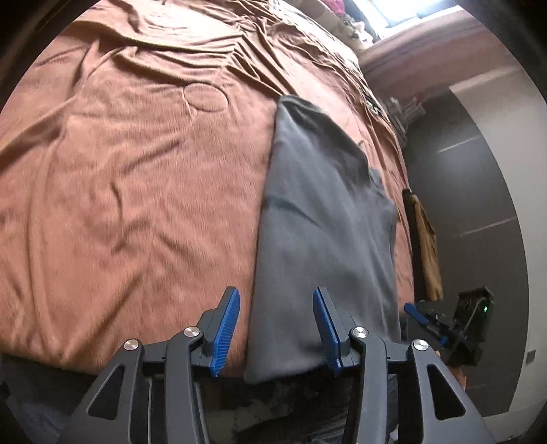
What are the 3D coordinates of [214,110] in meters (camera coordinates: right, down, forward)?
(-0.065, -0.136, 0.192)

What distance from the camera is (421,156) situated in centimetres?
134.7

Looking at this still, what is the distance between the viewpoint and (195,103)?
177mm

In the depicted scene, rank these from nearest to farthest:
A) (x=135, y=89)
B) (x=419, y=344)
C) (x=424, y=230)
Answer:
(x=419, y=344) → (x=135, y=89) → (x=424, y=230)

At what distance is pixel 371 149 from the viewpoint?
498 mm

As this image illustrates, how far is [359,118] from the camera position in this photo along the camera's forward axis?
534 mm

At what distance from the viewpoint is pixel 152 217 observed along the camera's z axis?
128mm

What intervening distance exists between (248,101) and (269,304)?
0.24 m

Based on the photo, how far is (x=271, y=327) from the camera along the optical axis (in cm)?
14.8

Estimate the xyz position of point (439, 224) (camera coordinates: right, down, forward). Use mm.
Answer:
(1211, -84, 1197)

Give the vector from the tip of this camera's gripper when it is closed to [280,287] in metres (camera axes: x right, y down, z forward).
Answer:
(0.004, 0.006, 0.033)

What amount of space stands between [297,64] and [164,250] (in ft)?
1.69

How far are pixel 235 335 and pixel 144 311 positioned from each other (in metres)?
0.07

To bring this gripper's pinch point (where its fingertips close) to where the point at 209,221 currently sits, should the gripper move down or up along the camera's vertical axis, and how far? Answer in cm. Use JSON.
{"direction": "up", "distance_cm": 4.6}

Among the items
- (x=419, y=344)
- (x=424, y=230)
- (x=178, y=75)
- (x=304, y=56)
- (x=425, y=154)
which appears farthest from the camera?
(x=425, y=154)

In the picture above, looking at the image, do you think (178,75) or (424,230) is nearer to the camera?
(178,75)

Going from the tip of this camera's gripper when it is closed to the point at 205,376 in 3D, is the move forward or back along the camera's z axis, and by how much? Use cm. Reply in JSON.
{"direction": "back", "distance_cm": 6.7}

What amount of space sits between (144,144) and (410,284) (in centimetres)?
52.8

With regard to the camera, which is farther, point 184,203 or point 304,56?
point 304,56

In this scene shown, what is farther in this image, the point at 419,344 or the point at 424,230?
the point at 424,230

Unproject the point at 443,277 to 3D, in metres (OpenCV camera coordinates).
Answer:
(1.191, 0.294, 1.113)

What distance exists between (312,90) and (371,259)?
0.38 m

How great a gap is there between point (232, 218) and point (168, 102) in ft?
0.44

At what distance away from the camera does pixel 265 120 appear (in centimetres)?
24.1

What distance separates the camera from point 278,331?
15.0 cm

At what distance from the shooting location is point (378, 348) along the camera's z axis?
65 mm

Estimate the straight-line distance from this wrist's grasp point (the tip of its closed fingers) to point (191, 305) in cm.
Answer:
5.8
